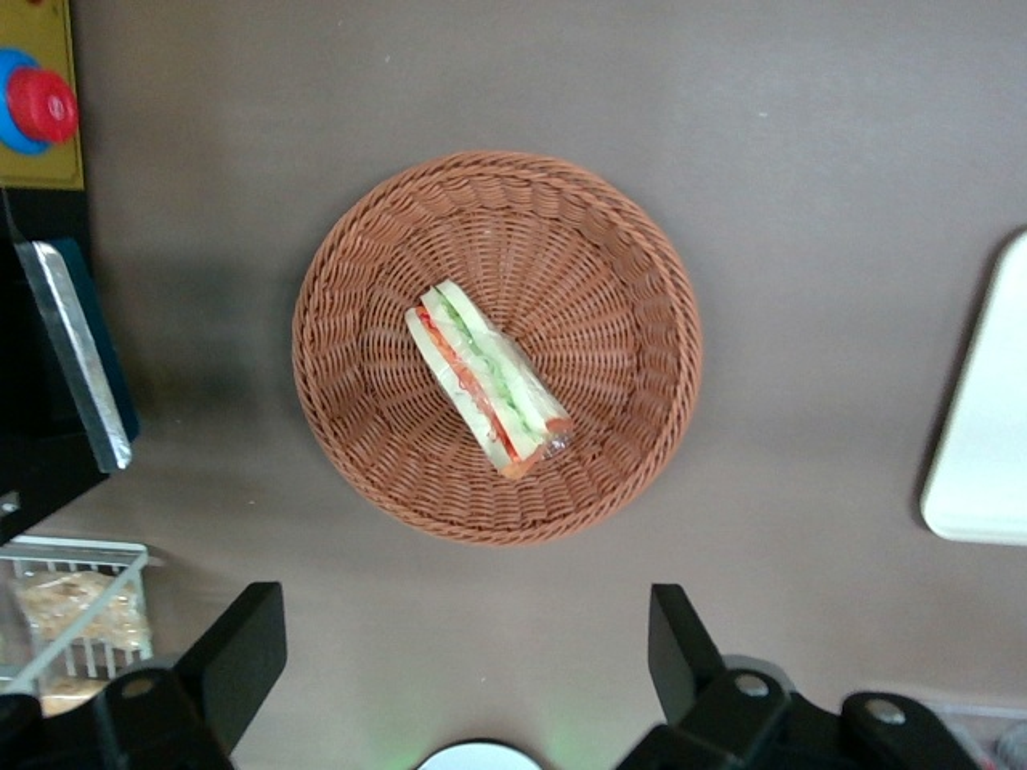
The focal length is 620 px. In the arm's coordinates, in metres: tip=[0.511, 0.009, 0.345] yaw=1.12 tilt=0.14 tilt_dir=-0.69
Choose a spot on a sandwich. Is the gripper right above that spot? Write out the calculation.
Sandwich: at (515, 417)
Going straight down, the gripper lands at: (510, 349)
Offset right in the image ≈ 0.004 m
Offset up in the image ≈ -0.034 m
Image right, in the arm's axes = (cos(yaw), sin(yaw)) = (cos(1.12), sin(1.12)) = (0.436, 0.900)
Image up, in the arm's axes = (-sin(yaw), cos(yaw)) = (-0.900, 0.436)
Move = offset right * image right + offset up * image up = 0.004 * (0.436, 0.900) + (-0.034) * (-0.900, 0.436) = (0.032, -0.011) m
Target = tip + move = (0.511, 0.009) + (0.032, -0.011) = (0.543, -0.002) m
Distance to move = sqrt(0.032^2 + (-0.011)^2) = 0.034 m
Lined up (within 0.02 m)? 0.034 >= 0.02, so no
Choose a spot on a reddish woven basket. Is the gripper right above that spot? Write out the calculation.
Reddish woven basket: at (562, 260)
Going straight down, the gripper lands at: (510, 349)
Offset right in the image ≈ 0.036 m
Offset up in the image ≈ 0.055 m
Image right, in the arm's axes = (cos(yaw), sin(yaw)) = (cos(1.12), sin(1.12)) = (0.436, 0.900)
Image up, in the arm's axes = (-sin(yaw), cos(yaw)) = (-0.900, 0.436)
Move = offset right * image right + offset up * image up = 0.036 * (0.436, 0.900) + 0.055 * (-0.900, 0.436) = (-0.034, 0.056) m
Target = tip + move = (0.511, 0.009) + (-0.034, 0.056) = (0.477, 0.065) m
Distance to move = sqrt((-0.034)^2 + 0.056^2) = 0.066 m
Lined up (within 0.02 m)? 0.066 >= 0.02, so no
